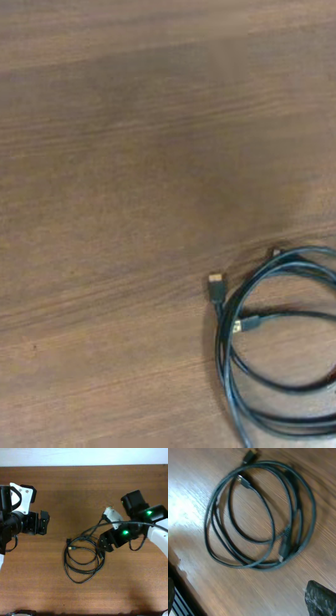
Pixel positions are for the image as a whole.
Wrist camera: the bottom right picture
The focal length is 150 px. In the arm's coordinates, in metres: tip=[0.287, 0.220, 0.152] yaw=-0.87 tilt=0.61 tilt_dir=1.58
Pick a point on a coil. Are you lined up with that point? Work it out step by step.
Coil: pixel (208, 527)
Going straight down, the gripper lands at: (289, 550)
Offset right in the picture ≈ -0.169 m
Offset up in the picture ≈ 0.030 m
Picture right, in the arm's axes = (cos(yaw), sin(yaw)) = (cos(-0.87), sin(-0.87)) = (0.645, -0.764)
Picture up, in the arm's axes = (-sin(yaw), cos(yaw)) = (0.764, 0.645)
Move = offset right × picture right + offset up × picture up = -0.169 × (0.645, -0.764) + 0.030 × (0.764, 0.645) = (-0.086, 0.148) m
New position = tip + move = (0.287, 0.220) + (-0.086, 0.148) = (0.201, 0.368) m
Distance to move = √((-0.086)² + 0.148²) = 0.171 m
Lined up (within 0.02 m)? 0.171 ≥ 0.02, so no
